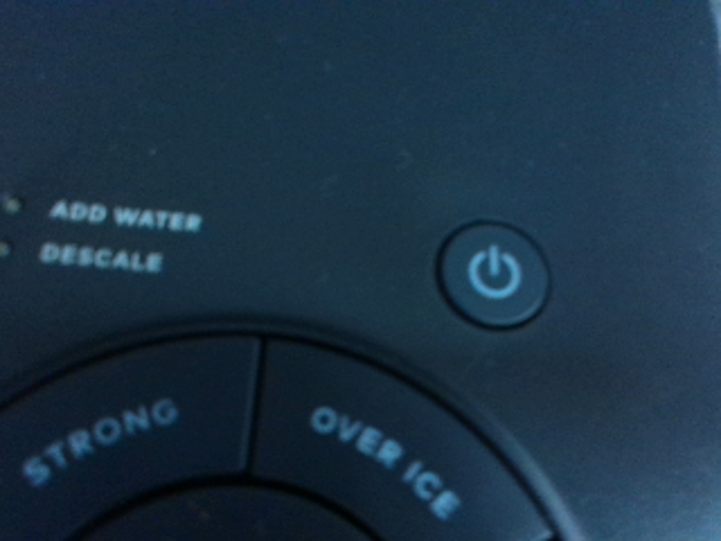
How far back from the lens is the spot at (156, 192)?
Around 0.073 m.
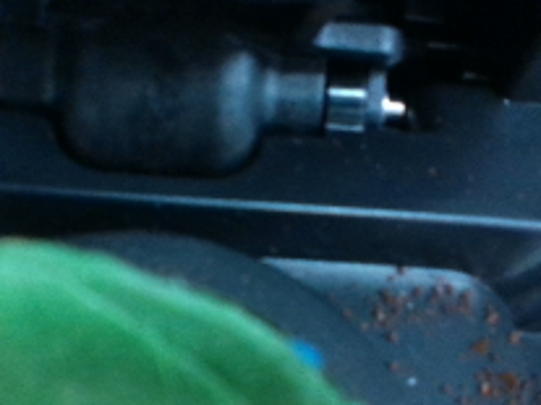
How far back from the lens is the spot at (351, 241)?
Around 0.093 m.
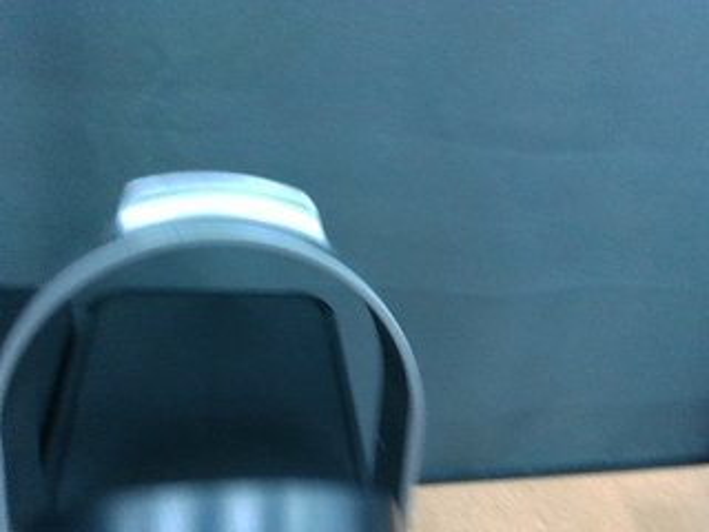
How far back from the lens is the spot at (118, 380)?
Around 0.287 m.
